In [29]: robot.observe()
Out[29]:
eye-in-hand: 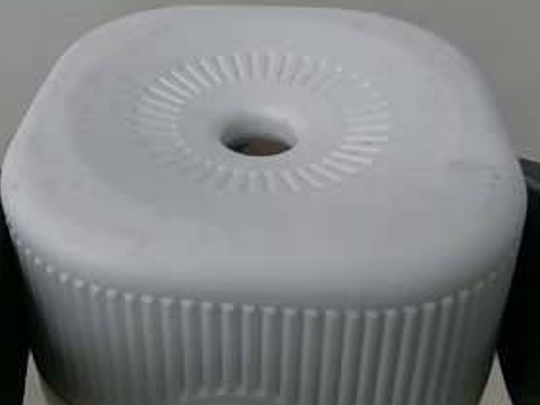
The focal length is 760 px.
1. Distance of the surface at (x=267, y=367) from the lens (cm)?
7.2
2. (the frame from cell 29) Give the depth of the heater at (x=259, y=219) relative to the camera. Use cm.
7.2
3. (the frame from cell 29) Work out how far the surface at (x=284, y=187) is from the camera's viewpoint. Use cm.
7.7
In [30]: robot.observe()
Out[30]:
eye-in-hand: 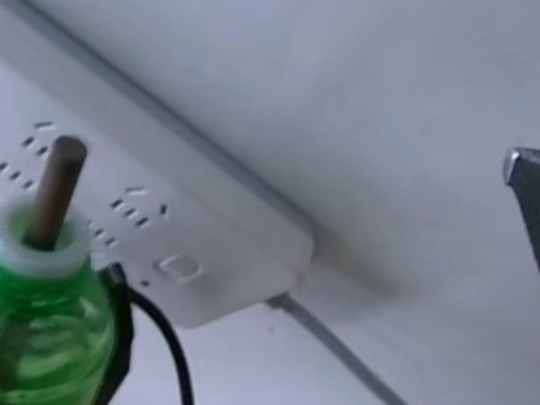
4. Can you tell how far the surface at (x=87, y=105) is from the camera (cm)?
26.0
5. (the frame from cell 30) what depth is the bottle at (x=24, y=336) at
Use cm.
16.5
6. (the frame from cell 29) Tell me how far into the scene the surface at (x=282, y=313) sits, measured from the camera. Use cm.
6.9
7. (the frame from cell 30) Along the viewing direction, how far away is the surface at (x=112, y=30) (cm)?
25.4
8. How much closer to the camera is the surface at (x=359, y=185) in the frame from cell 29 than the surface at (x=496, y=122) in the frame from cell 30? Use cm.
15.4
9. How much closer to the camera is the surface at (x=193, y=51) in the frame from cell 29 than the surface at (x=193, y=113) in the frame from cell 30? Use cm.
17.6
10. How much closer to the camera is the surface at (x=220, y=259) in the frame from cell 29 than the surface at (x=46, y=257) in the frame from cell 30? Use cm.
9.3
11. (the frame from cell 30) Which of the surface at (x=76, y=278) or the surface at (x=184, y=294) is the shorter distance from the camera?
surface at (x=76, y=278)
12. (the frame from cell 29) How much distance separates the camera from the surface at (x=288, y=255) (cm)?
6.8
